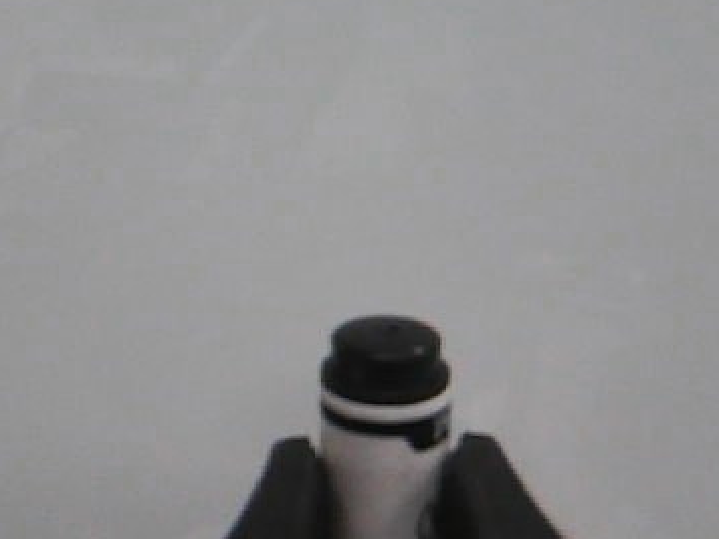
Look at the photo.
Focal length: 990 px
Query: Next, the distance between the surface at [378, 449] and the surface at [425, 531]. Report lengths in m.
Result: around 0.01 m
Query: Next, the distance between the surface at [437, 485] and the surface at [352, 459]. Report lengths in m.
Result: around 0.01 m
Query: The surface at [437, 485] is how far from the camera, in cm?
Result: around 11 cm
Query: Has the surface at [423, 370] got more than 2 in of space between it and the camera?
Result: yes
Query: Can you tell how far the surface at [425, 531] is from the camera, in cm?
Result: around 11 cm
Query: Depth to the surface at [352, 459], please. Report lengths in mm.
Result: around 112 mm
